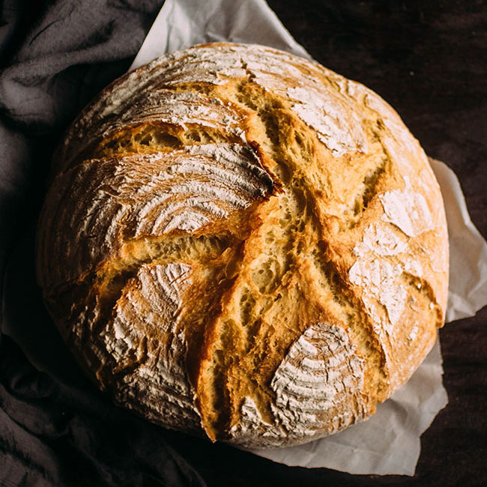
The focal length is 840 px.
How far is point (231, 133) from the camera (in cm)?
46.8
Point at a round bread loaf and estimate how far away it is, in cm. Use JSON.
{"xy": [244, 246], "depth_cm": 45.5}
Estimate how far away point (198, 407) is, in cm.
47.4
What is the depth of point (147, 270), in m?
0.46
